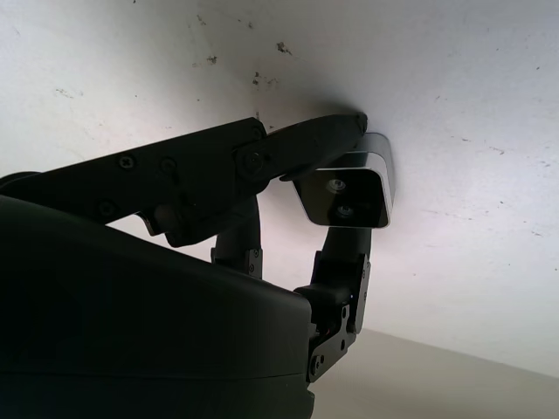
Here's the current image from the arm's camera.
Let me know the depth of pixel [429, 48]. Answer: Roughly 104 mm.
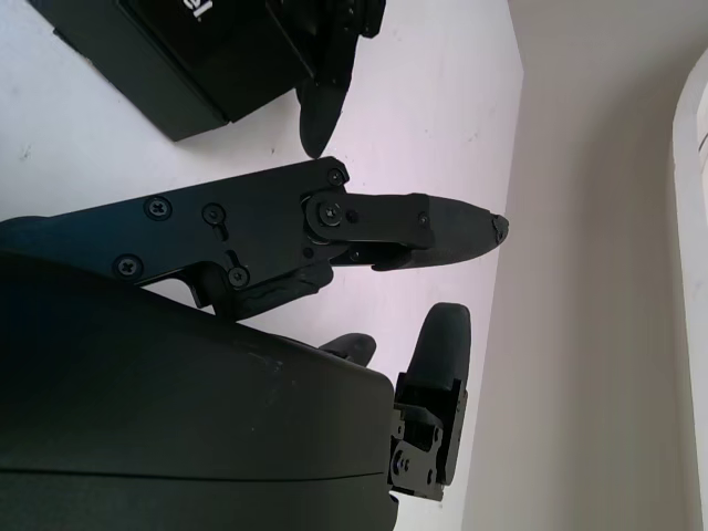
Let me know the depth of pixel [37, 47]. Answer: Roughly 162 mm.
